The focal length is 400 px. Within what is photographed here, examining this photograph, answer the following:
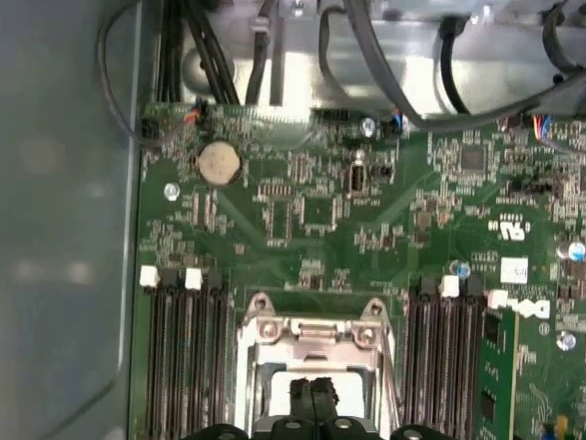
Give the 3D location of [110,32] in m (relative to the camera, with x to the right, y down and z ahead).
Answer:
(-0.075, -0.077, 0.162)

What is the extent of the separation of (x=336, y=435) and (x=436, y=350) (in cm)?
10.3

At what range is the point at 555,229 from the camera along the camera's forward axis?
192mm

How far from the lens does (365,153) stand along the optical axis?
0.194 meters

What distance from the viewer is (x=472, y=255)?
0.631ft

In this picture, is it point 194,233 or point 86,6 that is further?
point 194,233

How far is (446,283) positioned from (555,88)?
0.333ft

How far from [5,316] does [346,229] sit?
138mm

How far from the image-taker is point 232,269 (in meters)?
0.192

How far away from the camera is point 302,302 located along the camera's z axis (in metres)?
0.192

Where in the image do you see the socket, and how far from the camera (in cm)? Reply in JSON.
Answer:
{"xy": [313, 332], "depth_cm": 18.5}

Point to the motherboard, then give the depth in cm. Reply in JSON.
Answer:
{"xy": [317, 227], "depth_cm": 19.3}

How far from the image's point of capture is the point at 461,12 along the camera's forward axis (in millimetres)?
125

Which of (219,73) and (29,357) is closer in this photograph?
(29,357)

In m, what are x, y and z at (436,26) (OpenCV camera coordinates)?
(0.075, -0.101, 0.209)

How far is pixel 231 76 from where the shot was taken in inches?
8.39

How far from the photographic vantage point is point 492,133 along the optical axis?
194mm

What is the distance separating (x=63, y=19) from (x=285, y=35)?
0.112m
